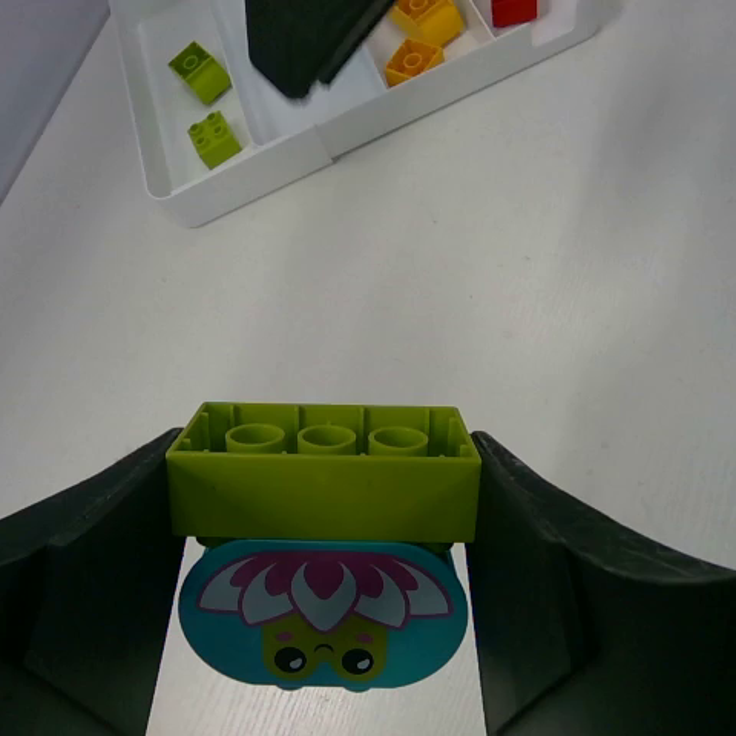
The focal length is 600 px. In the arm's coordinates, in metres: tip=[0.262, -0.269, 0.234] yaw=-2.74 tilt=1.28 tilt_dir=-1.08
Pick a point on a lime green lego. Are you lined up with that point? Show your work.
Lime green lego: at (259, 471)
Spot straight below the gripper: (321, 446)
Offset right in the picture ≈ -0.001 m
Offset up in the picture ≈ -0.014 m
Picture right, in the arm's axes = (cos(yaw), sin(yaw)) = (cos(-2.74), sin(-2.74)) = (-0.920, -0.391)
Picture up, in the arm's axes = (-sin(yaw), cos(yaw)) = (0.391, -0.920)
Move = offset right × picture right + offset up × picture up = -0.001 × (-0.920, -0.391) + (-0.014) × (0.391, -0.920) = (-0.005, 0.013) m
New position = tip + move = (0.262, -0.269) + (-0.005, 0.013) = (0.257, -0.256) m
Length of the move = √((-0.005)² + 0.013²) = 0.014 m
Lined up (within 0.02 m)? 0.014 < 0.02, so yes
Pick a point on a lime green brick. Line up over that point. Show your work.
Lime green brick: at (212, 137)
Spot straight below the gripper: (321, 446)
Offset right in the picture ≈ -0.157 m
Offset up in the picture ≈ 0.310 m
Picture right, in the arm's axes = (cos(yaw), sin(yaw)) = (cos(-2.74), sin(-2.74)) = (-0.920, -0.391)
Picture up, in the arm's axes = (-sin(yaw), cos(yaw)) = (0.391, -0.920)
Move = offset right × picture right + offset up × picture up = -0.157 × (-0.920, -0.391) + 0.310 × (0.391, -0.920) = (0.266, -0.224) m
New position = tip + move = (0.262, -0.269) + (0.266, -0.224) = (0.528, -0.493) m
Length of the move = √(0.266² + (-0.224)²) = 0.348 m
Lined up before moving (within 0.02 m)? 0.348 ≥ 0.02, so no
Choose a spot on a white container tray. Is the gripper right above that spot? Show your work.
White container tray: at (290, 138)
Spot straight below the gripper: (321, 446)
Offset right in the picture ≈ -0.083 m
Offset up in the picture ≈ 0.271 m
Picture right, in the arm's axes = (cos(yaw), sin(yaw)) = (cos(-2.74), sin(-2.74)) = (-0.920, -0.391)
Picture up, in the arm's axes = (-sin(yaw), cos(yaw)) = (0.391, -0.920)
Move = offset right × picture right + offset up × picture up = -0.083 × (-0.920, -0.391) + 0.271 × (0.391, -0.920) = (0.182, -0.217) m
New position = tip + move = (0.262, -0.269) + (0.182, -0.217) = (0.444, -0.486) m
Length of the move = √(0.182² + (-0.217)²) = 0.283 m
Lined up (within 0.02 m)? 0.283 ≥ 0.02, so no
